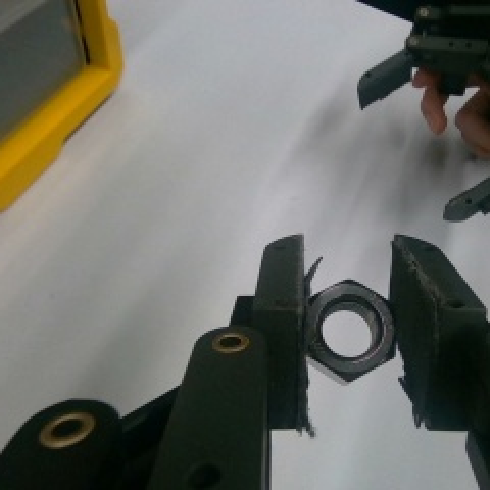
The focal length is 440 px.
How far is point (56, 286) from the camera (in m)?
0.239
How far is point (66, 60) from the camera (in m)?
0.270
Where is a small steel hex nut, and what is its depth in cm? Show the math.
Location: (348, 297)
Endpoints: (326, 290), (371, 371)
Size in pixels = √((371 - 326)² + (371 - 290)²) = 93 px
Real size ≈ 1.8 cm
Distance = focal length × real size / size in pixels = 440 × 1.8 / 93 = 8.5 cm
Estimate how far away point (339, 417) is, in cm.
23.9
